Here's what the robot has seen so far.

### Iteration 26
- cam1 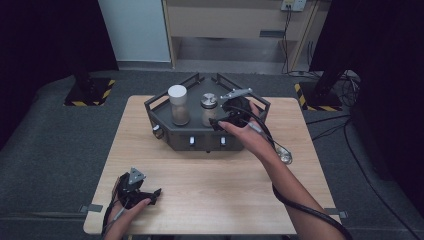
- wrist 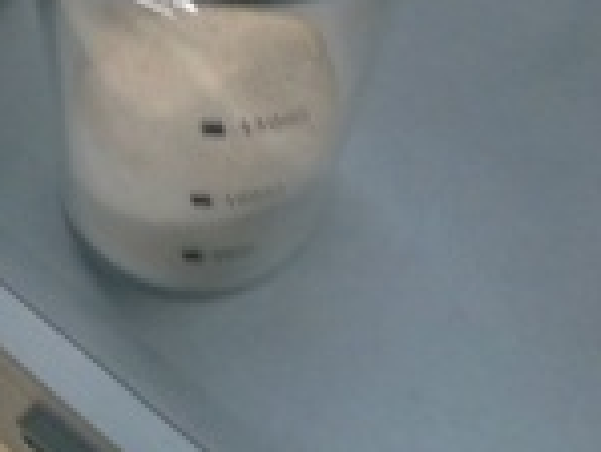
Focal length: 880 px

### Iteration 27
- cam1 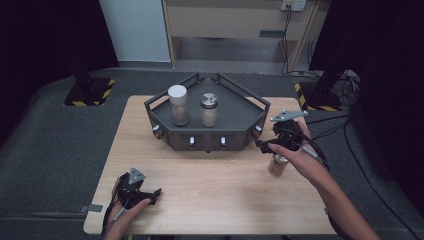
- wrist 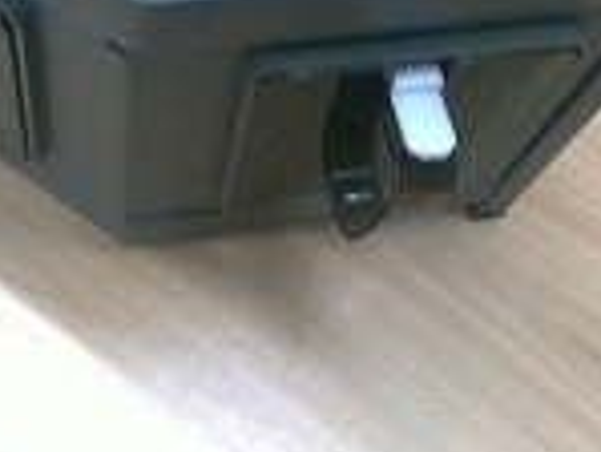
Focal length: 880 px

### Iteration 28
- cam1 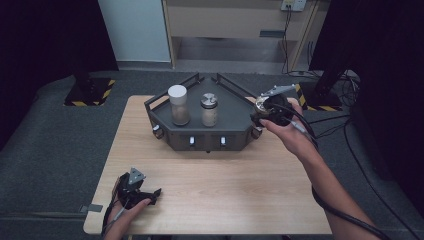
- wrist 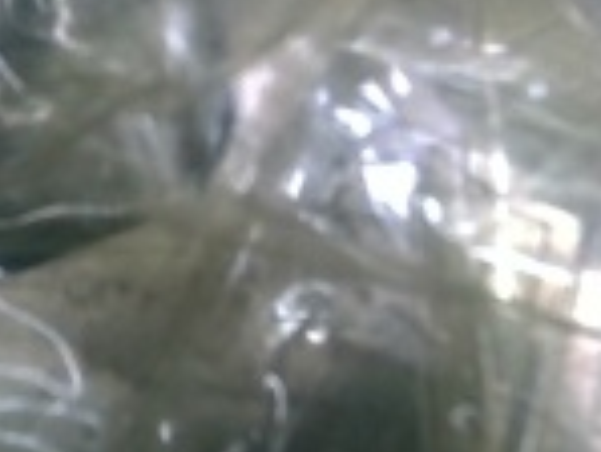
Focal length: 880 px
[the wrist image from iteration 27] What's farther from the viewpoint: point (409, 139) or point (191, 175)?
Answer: point (191, 175)
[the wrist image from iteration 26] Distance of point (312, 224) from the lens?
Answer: Approximately 17.7 centimeters.
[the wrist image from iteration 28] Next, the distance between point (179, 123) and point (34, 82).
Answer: Roughly 2.4 centimeters in a straight line.
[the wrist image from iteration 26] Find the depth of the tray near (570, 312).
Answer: Approximately 18.7 centimeters.
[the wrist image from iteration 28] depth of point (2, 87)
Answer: Looks like 12.9 centimeters.
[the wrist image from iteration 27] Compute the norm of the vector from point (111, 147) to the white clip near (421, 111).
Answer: It comes to 7.6 centimeters.
